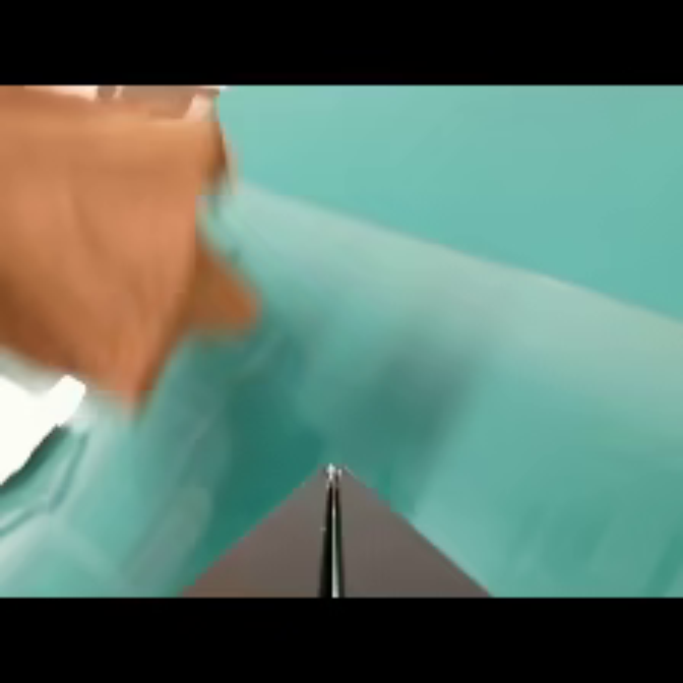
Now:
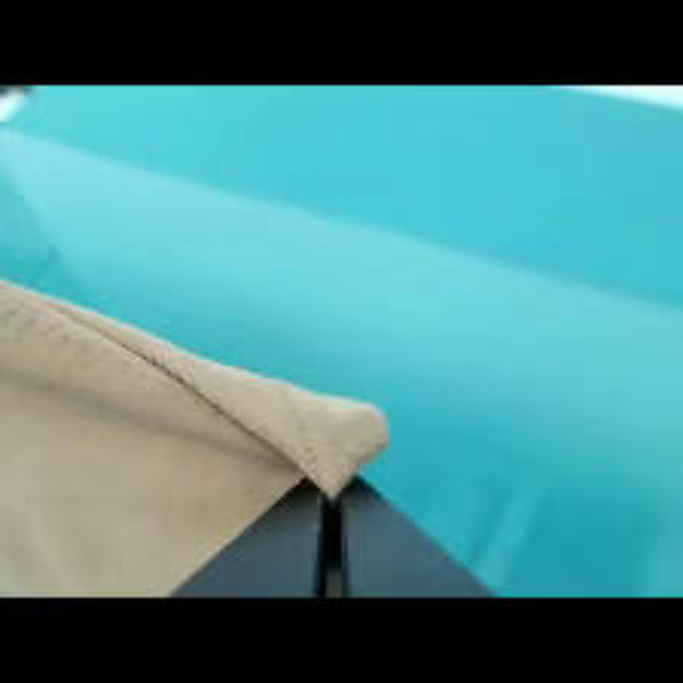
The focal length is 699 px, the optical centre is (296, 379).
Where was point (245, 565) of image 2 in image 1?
on the gripper
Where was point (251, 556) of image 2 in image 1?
on the gripper
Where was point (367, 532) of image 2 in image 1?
on the gripper
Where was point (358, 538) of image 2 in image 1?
on the gripper
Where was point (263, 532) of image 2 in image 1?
on the gripper
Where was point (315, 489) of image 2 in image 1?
on the gripper
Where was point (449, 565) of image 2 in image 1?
on the gripper
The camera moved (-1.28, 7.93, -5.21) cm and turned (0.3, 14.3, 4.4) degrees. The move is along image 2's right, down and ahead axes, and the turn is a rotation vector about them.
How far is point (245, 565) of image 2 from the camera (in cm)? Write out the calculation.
In image 1: it moves with the camera, so can't triangulate
Estimated depth: about 11.5 cm
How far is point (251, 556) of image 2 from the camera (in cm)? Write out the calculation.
In image 1: it moves with the camera, so can't triangulate
Estimated depth: about 11.8 cm
